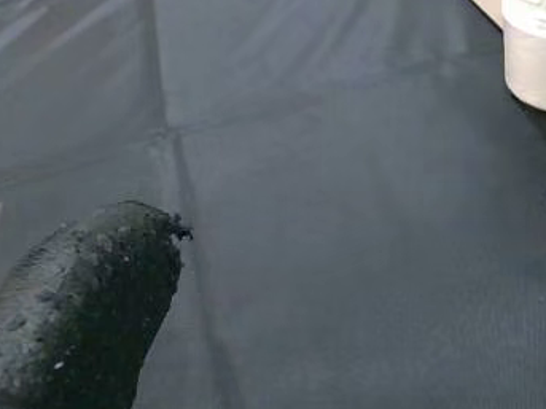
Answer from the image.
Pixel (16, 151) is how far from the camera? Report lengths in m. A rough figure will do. approximately 0.31 m
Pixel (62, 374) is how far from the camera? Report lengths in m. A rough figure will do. approximately 0.07 m
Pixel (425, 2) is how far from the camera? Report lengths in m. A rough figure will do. approximately 0.35 m
